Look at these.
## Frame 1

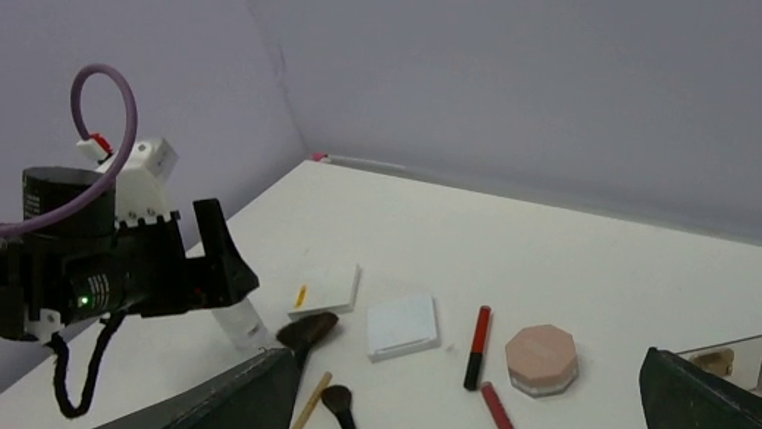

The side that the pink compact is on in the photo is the right.
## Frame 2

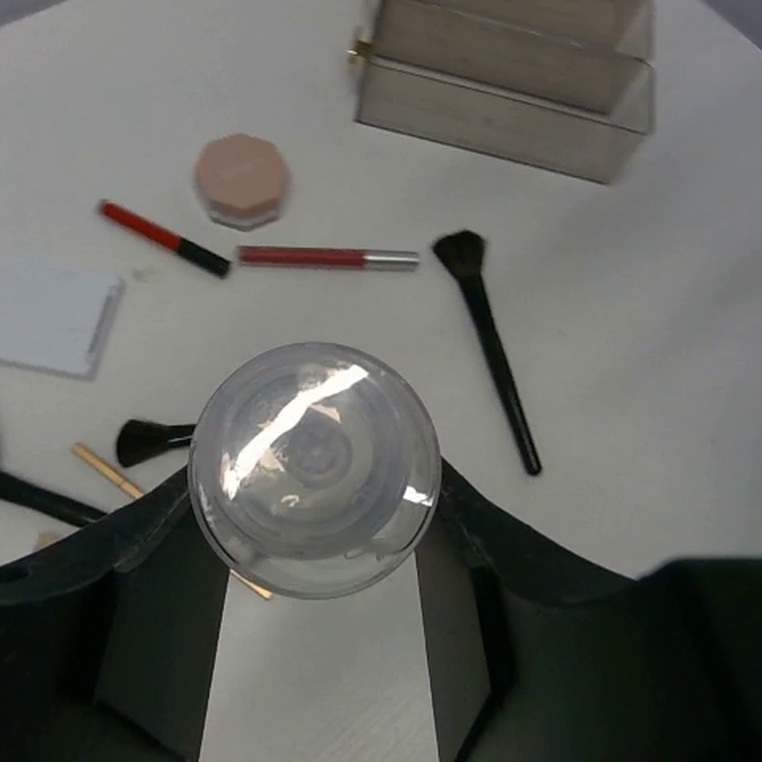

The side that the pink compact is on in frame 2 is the left.
